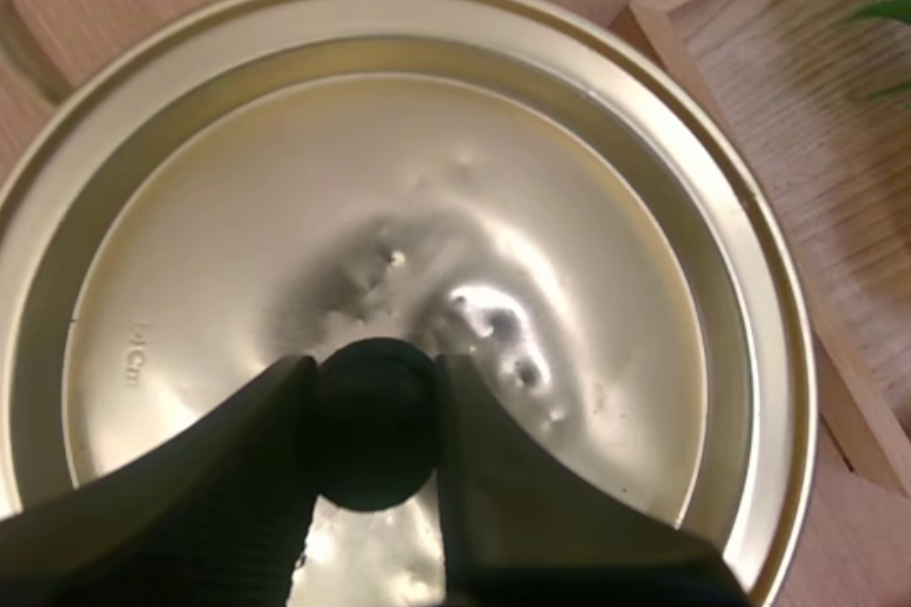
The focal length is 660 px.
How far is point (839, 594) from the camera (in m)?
0.20
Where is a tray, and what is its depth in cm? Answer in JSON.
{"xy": [747, 29], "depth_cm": 20.1}
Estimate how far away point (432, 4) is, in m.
0.13
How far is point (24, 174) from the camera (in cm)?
12.7
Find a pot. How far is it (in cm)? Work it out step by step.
Pixel: (421, 157)
Opposite edges: (1, 195), (795, 275)
Span in pixels = sqrt((795 - 1)^2 + (275 - 195)^2) = 798 px
True span: about 15.9 cm
Distance from the camera = focal length * true span / span in pixels = 660 * 15.9 / 798 = 13.2 cm
